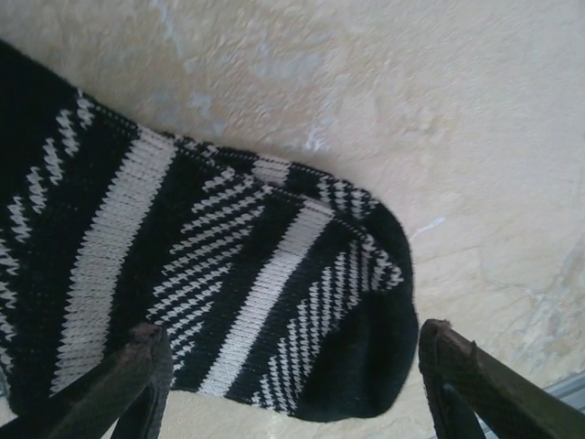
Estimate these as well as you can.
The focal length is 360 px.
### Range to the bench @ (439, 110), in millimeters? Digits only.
132

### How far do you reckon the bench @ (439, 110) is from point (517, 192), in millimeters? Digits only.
68

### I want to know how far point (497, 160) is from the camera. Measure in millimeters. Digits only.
154

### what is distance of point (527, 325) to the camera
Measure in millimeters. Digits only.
212

